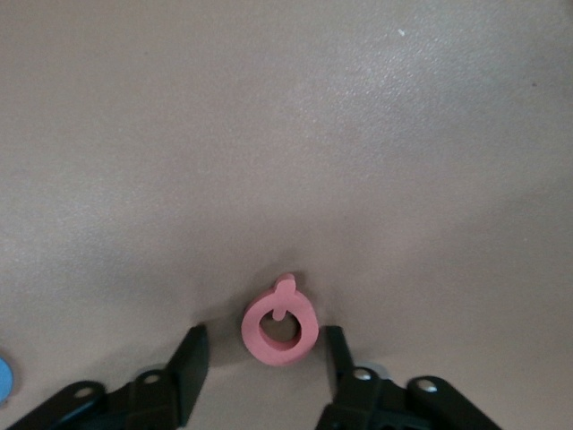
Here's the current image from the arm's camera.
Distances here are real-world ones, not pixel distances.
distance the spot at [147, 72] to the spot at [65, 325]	11.8 cm
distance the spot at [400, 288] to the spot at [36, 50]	18.4 cm
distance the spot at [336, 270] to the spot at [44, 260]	12.9 cm
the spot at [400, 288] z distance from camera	15.2 cm
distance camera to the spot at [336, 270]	15.1 cm
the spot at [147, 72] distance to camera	14.2 cm
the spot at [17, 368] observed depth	15.7 cm
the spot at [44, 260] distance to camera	15.2 cm
